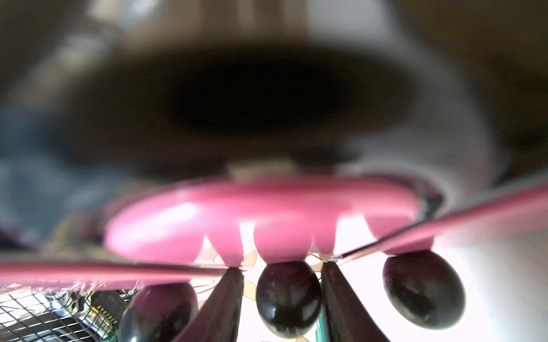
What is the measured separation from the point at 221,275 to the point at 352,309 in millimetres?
68

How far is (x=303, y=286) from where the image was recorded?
0.081 meters

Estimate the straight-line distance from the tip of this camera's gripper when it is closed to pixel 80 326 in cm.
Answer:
26.1

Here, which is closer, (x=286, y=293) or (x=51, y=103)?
(x=51, y=103)

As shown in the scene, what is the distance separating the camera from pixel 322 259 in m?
0.094

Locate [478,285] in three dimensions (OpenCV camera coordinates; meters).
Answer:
(0.101, 0.056, 0.097)

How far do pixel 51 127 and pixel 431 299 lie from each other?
0.400 ft

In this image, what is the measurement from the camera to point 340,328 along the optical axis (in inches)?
2.61

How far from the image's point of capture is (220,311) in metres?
0.066

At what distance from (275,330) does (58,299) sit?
240 millimetres

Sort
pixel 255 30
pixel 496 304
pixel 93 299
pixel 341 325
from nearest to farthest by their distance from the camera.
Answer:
1. pixel 255 30
2. pixel 341 325
3. pixel 496 304
4. pixel 93 299

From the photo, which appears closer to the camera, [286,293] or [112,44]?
[112,44]

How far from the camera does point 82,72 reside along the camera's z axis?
1.18 inches

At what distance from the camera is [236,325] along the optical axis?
86 millimetres

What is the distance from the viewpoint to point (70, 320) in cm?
19.6

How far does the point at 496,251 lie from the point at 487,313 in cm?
3.3

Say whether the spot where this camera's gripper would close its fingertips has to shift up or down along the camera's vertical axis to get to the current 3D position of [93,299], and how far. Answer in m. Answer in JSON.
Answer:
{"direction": "down", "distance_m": 0.087}

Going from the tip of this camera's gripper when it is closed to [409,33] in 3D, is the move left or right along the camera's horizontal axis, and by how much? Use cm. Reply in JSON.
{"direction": "right", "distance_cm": 1.9}

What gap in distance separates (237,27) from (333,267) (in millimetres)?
92

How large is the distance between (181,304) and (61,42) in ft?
0.313

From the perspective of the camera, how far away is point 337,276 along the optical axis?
8.1 centimetres

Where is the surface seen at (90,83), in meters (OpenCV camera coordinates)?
(-0.030, -0.013, 0.031)

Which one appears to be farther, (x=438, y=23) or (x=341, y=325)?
(x=341, y=325)

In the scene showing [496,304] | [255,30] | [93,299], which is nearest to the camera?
[255,30]

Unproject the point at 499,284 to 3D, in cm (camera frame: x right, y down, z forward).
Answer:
(10.0, 5.0, 8.7)

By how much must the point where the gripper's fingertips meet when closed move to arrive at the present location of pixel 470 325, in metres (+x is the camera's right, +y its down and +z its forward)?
(0.105, 0.030, 0.010)

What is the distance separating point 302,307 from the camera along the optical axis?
0.078 m
